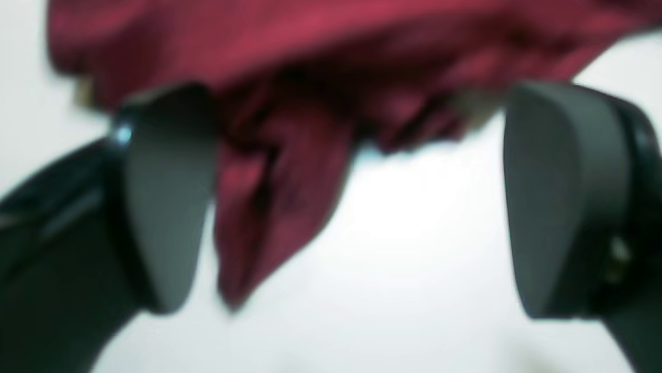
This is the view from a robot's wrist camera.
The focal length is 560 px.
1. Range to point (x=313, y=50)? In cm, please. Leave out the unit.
16.9
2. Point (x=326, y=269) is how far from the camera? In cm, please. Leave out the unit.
19.5
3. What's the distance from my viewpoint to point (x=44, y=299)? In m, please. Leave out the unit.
0.072
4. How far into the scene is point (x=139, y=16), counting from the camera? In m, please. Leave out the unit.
0.184
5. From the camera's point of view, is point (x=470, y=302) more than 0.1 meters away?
yes
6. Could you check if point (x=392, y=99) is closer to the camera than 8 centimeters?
no
